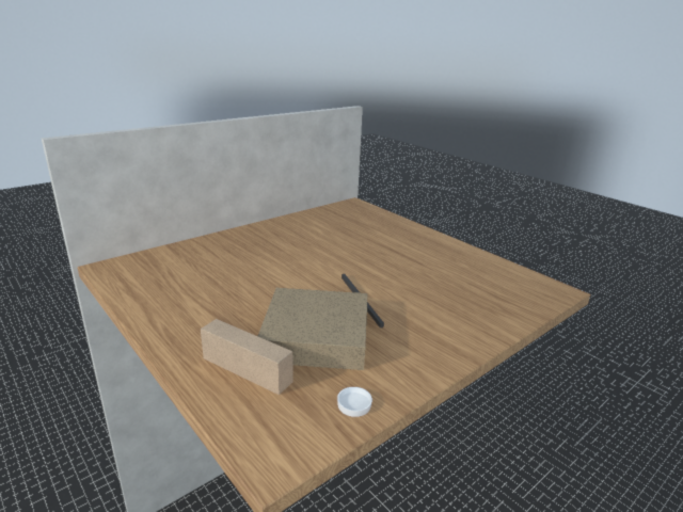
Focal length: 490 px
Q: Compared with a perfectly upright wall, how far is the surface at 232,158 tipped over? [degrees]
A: 0°
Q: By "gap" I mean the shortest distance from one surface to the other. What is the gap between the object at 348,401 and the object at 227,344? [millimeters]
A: 86 millimeters
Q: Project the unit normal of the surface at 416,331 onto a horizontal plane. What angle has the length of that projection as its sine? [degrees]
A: 0°
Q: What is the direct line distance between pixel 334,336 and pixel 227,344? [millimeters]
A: 183 millimeters
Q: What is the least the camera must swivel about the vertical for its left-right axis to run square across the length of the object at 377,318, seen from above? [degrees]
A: 22°
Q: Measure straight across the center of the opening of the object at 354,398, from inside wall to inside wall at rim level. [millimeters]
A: 51 millimeters
